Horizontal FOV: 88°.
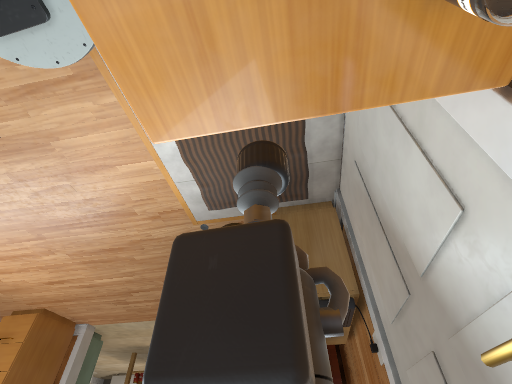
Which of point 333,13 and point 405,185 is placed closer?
point 333,13

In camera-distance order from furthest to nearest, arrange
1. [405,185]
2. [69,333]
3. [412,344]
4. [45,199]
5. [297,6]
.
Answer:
[69,333] → [45,199] → [412,344] → [405,185] → [297,6]

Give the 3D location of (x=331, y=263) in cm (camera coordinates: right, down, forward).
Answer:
(37.1, 35.1, 130.4)

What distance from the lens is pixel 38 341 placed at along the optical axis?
2.655 meters

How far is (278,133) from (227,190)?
1.506ft

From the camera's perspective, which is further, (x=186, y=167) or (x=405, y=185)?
(x=186, y=167)

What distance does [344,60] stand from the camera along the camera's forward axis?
261 millimetres

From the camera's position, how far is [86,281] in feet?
7.613

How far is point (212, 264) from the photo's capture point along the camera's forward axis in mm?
62

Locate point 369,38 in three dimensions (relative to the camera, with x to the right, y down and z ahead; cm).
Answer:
(10.5, -14.2, 24.6)

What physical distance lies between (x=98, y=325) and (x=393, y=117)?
3856mm

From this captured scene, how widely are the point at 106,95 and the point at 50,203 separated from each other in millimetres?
892

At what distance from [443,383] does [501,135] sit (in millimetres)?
565

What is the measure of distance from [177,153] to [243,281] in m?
1.307

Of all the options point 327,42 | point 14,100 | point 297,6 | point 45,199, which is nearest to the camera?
point 297,6

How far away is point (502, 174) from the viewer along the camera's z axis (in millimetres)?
356

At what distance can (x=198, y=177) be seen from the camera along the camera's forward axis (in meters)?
1.402

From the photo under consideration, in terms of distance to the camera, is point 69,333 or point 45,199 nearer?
point 45,199

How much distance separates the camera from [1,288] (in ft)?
7.865

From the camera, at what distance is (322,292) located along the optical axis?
1219mm

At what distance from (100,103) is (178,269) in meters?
1.264

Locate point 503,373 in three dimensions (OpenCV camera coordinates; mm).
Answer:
(369, 271, 396)

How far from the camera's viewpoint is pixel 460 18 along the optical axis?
236 mm
